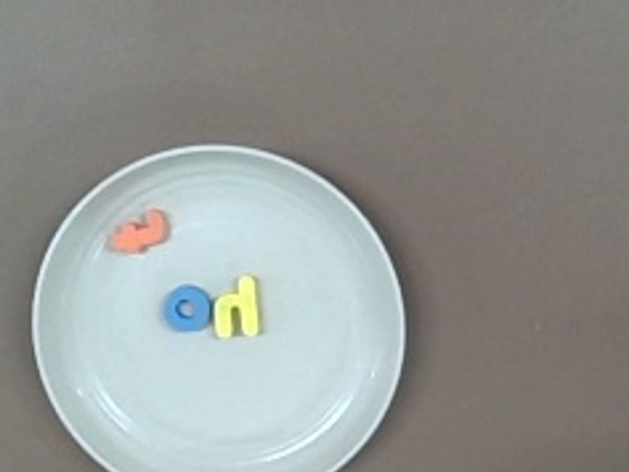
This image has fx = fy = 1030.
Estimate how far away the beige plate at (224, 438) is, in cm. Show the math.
True size ≈ 20.0 cm
Edges: (33, 327), (407, 327)
Apparent size = 407 - 33 = 374 px
Depth = focal length × true size / apparent size = 1030 × 20.0 / 374 = 55.1 cm
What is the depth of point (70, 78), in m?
0.538
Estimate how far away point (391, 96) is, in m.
0.544
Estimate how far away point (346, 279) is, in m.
0.562
